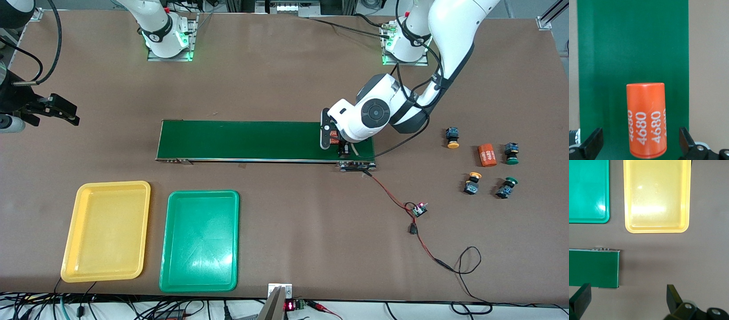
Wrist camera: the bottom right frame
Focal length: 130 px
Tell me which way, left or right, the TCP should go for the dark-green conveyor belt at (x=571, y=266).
left
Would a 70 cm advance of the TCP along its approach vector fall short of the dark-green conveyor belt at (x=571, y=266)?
No.
